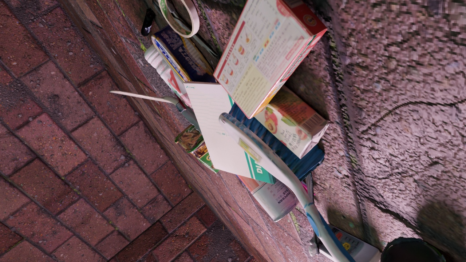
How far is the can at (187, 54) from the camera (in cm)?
64.5
